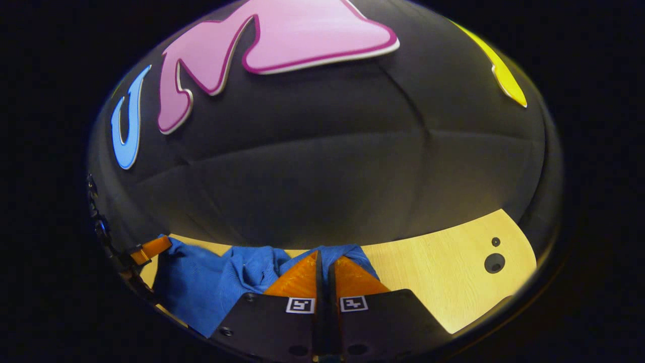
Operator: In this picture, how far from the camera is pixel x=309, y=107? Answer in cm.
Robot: 13 cm
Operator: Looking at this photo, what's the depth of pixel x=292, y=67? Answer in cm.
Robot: 10 cm
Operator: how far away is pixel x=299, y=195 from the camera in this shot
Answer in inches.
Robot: 8 in
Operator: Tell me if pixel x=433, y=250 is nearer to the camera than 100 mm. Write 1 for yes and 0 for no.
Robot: 0
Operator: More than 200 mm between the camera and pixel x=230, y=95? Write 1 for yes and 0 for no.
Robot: 0
